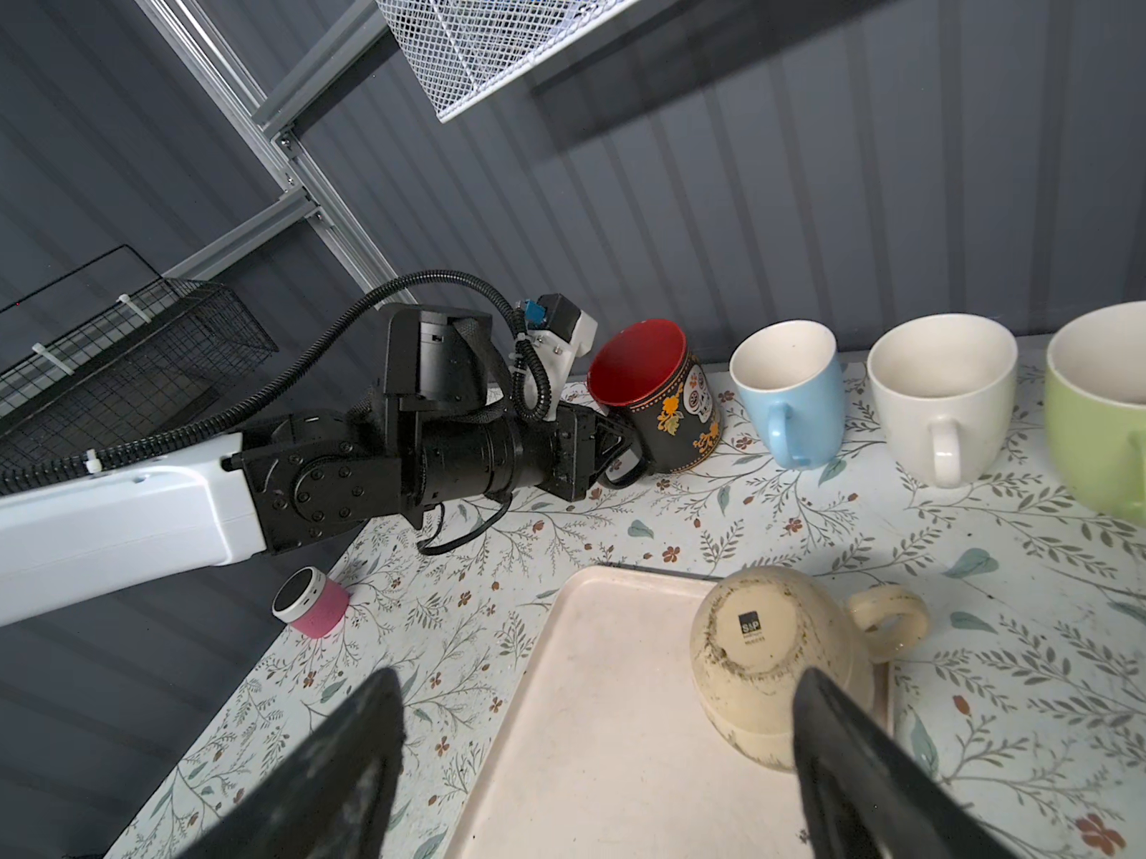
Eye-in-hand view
* **the blue mug_width:** 3.0 inches
